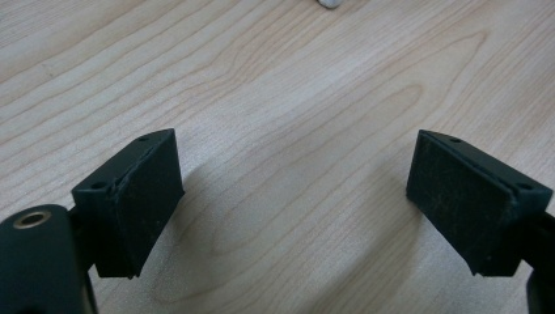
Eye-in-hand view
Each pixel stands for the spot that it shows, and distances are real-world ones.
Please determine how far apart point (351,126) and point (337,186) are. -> 2.6 cm.
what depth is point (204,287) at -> 8.9 cm.
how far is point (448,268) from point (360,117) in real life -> 6.1 cm.
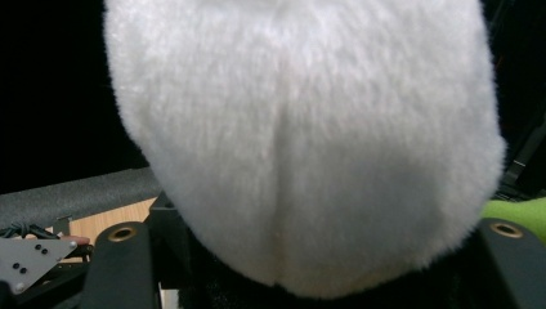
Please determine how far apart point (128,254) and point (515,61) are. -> 209.6 cm.
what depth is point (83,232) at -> 43.4 cm.
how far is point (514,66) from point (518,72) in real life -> 4.3 cm.
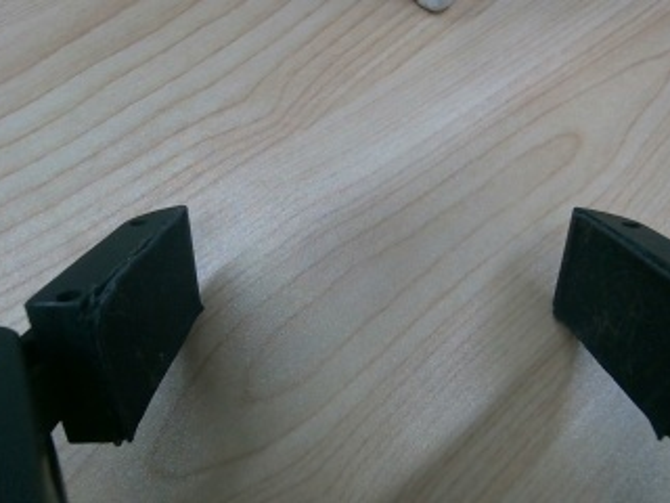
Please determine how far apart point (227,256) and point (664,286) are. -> 8.4 cm.
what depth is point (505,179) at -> 11.4 cm.
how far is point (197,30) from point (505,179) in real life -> 9.8 cm.
